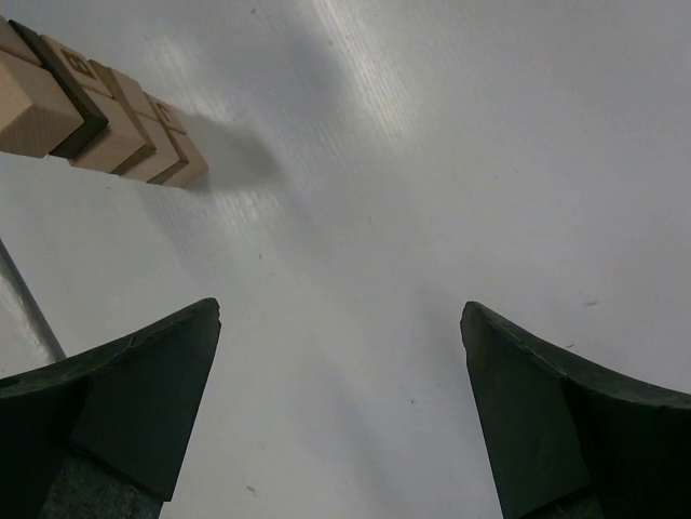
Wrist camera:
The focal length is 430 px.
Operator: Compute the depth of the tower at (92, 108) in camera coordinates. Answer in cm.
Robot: approximately 20.6 cm
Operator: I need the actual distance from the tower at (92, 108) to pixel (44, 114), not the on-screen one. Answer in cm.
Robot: approximately 3.1 cm
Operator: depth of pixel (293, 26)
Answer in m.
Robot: approximately 0.314 m
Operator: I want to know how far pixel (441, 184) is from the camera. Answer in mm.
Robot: approximately 314 mm
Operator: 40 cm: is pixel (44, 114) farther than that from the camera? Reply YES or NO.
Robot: NO
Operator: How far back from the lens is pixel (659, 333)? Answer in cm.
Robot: approximately 30.7 cm
